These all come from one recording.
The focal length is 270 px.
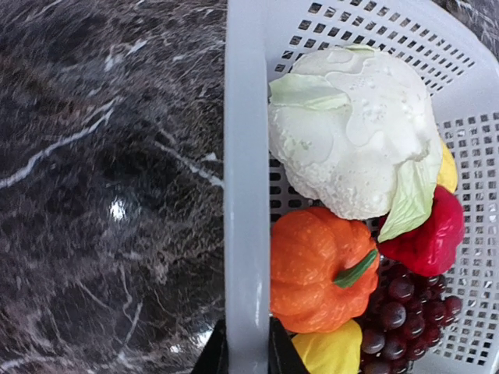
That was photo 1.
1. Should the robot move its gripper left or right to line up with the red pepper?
right
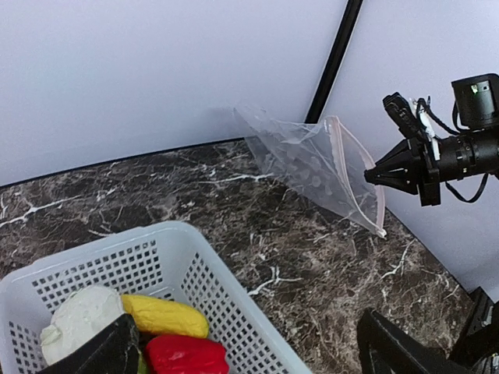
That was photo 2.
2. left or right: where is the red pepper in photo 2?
left
